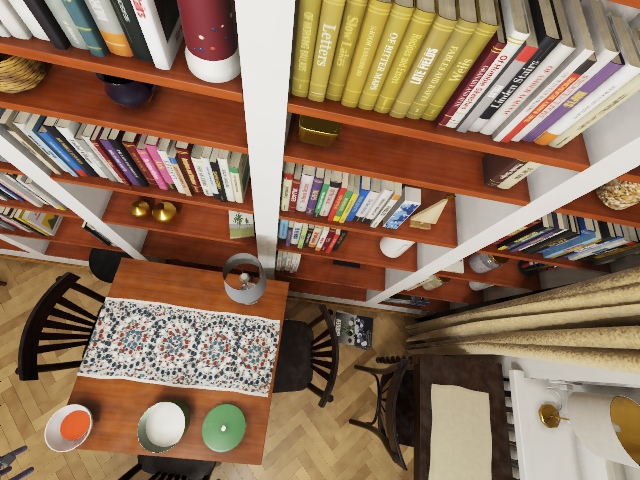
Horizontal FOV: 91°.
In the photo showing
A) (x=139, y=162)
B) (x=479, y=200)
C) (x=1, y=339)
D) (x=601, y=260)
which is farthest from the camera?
(x=1, y=339)

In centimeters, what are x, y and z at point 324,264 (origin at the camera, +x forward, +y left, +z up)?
(178.0, -2.6, -14.0)

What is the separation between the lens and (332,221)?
3.463 ft

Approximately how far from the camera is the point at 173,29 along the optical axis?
21.82 inches

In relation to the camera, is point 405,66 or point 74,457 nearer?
point 405,66

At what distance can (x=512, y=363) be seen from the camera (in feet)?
5.119

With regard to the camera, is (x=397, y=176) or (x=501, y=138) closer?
(x=501, y=138)

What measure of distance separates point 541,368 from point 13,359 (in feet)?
9.409

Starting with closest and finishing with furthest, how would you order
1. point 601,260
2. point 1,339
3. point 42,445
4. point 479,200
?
point 479,200, point 601,260, point 42,445, point 1,339

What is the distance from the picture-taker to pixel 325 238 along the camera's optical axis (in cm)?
122.2

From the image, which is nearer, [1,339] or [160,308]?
[160,308]

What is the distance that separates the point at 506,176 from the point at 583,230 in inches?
17.47

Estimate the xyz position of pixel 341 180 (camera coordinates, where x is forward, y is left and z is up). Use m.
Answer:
(0.865, -0.060, 0.165)

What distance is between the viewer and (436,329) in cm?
195.1

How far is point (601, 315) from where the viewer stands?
0.968 m

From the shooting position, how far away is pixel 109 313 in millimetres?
1347

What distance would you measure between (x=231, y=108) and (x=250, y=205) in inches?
13.53

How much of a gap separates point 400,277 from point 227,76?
1264mm

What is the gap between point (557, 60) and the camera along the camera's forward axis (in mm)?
476

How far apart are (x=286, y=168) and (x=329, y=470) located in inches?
76.41

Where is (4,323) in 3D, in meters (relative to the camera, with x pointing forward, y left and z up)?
(1.932, 1.951, -0.516)

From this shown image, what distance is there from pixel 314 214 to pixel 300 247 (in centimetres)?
33.7

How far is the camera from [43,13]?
1.609 ft
